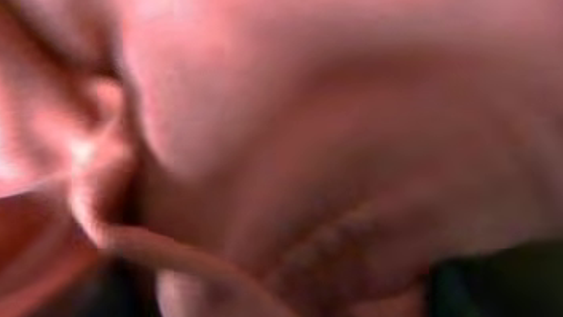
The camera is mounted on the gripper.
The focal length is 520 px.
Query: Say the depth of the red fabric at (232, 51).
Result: Approx. 3.8 inches
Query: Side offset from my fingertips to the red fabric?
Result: Left 0.3 inches
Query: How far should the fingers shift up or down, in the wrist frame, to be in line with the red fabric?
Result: Up 1.5 inches
